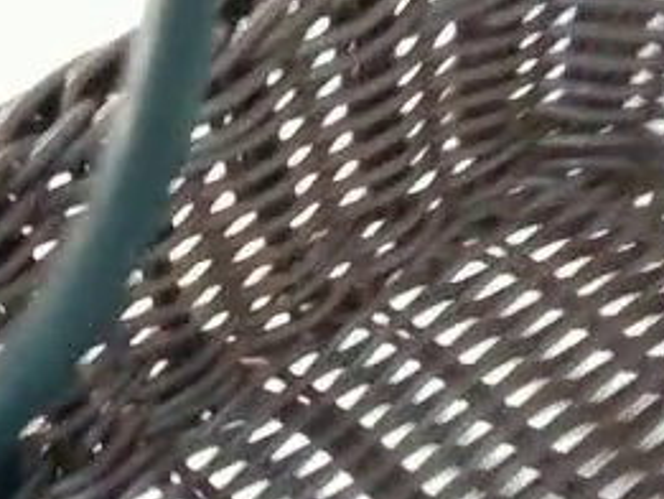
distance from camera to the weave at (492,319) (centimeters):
30.4
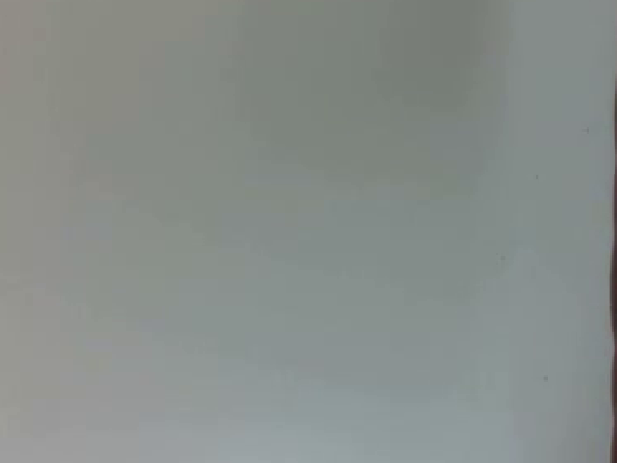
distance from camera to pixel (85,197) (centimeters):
31.2
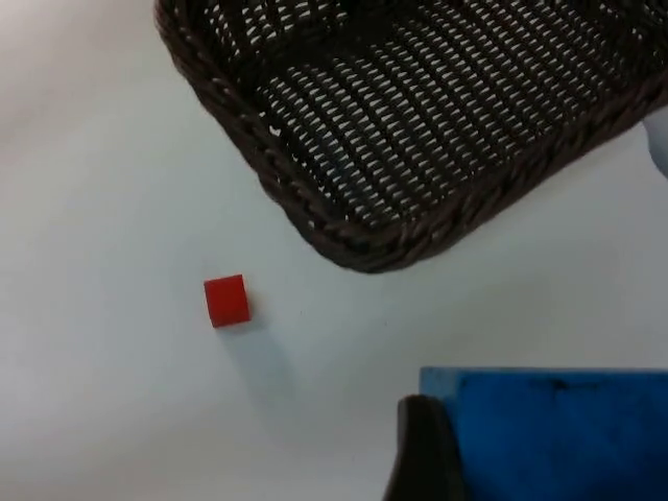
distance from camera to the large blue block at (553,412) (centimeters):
9.4
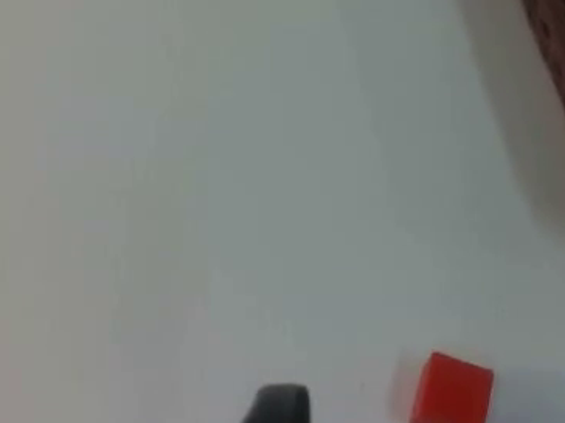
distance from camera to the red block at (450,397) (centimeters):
41.3
